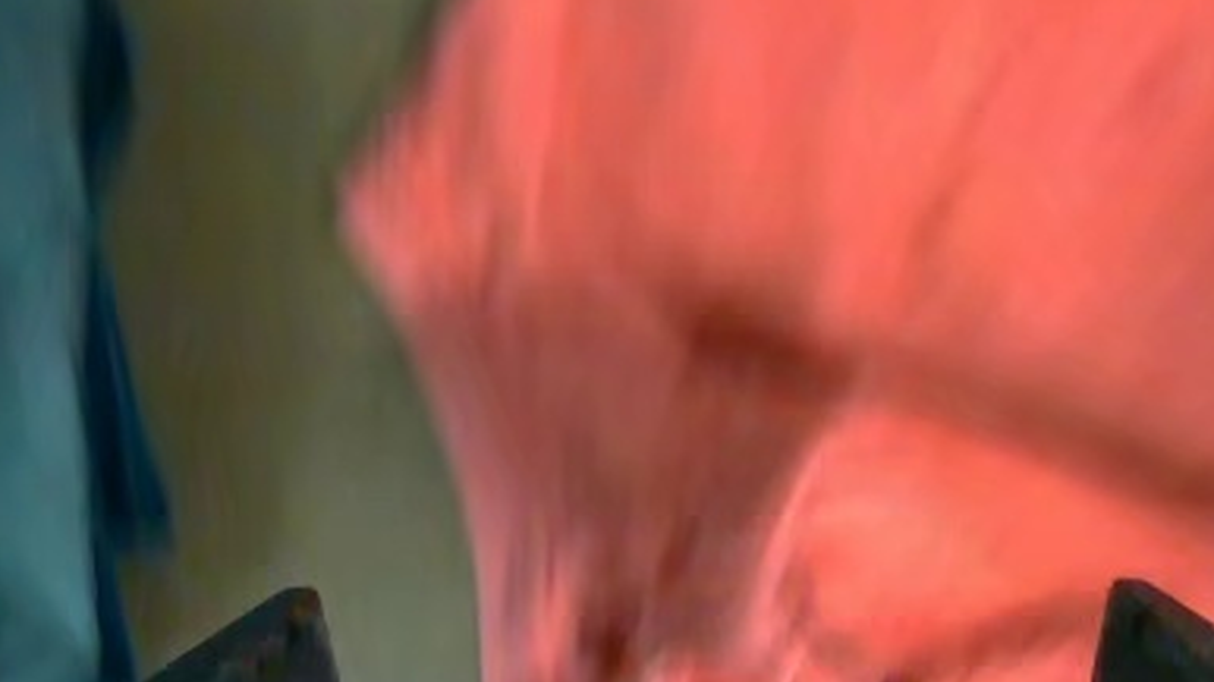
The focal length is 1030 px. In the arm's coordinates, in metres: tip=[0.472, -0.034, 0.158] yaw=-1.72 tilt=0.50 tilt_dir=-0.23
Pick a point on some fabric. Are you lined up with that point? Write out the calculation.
Fabric: at (1039, 183)
Spot straight below the gripper: (690, 432)
Gap right in the image ≈ 0.093 m
Gap up in the image ≈ 0.067 m
Image right, in the arm's axes = (cos(yaw), sin(yaw)) = (cos(-1.72), sin(-1.72)) = (-0.149, -0.989)
Image up, in the arm's axes = (-sin(yaw), cos(yaw)) = (0.989, -0.149)
Move = gap right × image right + gap up × image up = 0.093 × (-0.149, -0.989) + 0.067 × (0.989, -0.149) = (0.052, -0.102) m
Target = tip + move = (0.472, -0.034) + (0.052, -0.102) = (0.524, -0.136) m
Distance to move = √(0.052² + (-0.102)²) = 0.114 m
Lined up (within 0.02 m)? 0.114 ≥ 0.02, so no
